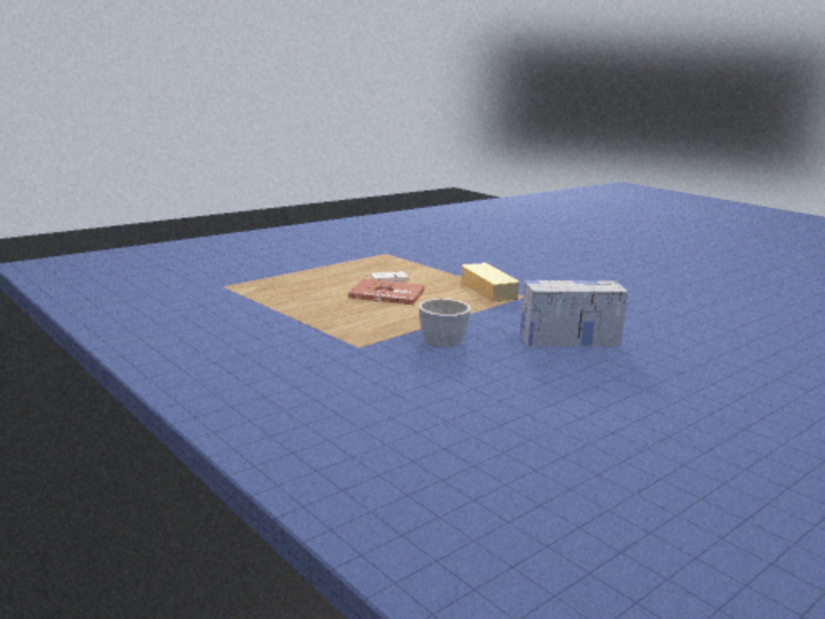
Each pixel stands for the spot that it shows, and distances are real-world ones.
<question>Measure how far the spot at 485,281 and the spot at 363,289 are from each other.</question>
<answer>17.3 cm</answer>
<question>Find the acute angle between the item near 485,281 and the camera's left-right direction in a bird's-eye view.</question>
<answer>67 deg</answer>
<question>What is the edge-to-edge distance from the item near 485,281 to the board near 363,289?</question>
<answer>7.0 cm</answer>
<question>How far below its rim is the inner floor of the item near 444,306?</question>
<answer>3.6 cm</answer>
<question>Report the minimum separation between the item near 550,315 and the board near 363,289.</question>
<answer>16.3 cm</answer>
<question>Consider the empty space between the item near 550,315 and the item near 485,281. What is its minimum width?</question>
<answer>12.5 cm</answer>
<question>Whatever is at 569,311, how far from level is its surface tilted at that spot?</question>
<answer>90 deg</answer>
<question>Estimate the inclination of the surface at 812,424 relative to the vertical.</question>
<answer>90 deg</answer>
